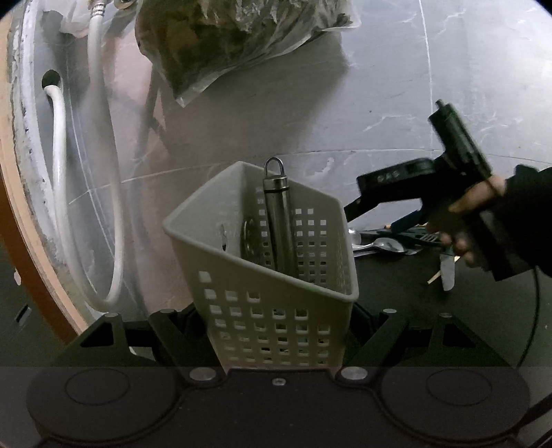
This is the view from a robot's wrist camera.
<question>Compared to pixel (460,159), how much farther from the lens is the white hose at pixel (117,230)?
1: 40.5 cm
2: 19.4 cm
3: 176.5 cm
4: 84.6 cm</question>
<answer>2</answer>
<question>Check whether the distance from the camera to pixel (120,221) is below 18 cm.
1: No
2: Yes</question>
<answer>1</answer>
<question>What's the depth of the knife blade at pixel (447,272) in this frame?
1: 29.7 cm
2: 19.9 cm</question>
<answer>1</answer>
